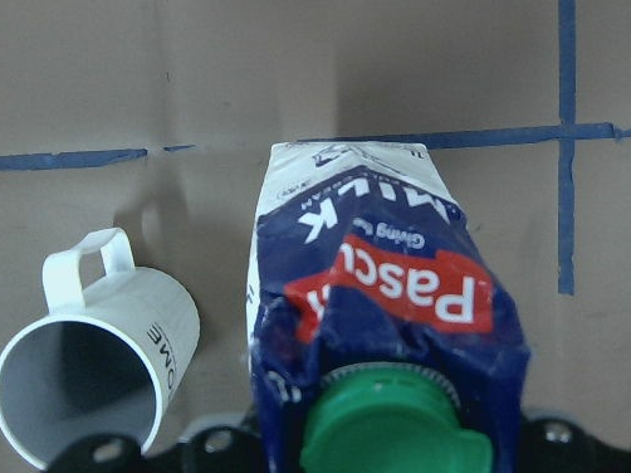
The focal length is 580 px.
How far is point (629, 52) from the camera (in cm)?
35.0
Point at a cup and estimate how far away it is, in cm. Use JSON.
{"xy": [98, 366], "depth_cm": 34.4}
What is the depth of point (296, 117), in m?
0.353
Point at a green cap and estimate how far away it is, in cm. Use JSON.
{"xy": [381, 419], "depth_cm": 11.0}
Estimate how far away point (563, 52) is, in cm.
35.0
